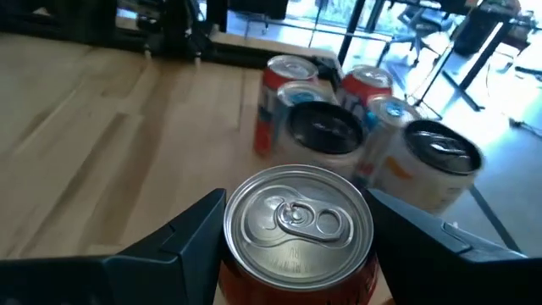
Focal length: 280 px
Q: Is the red cola can near column 300, row 261 out of reach for the gripper fingertips if they can only go 0.06 m in a straight line?
A: No
Q: For a robot that picked up the red cola can near column 300, row 261, which way would it carry it to reach the black-topped can near column 434, row 162, left or right in the frame?
A: Right
Q: With the black-topped can near column 434, row 162 as the destination, does the red cola can near column 300, row 261 travel closer to the camera or farther from the camera?
A: Farther
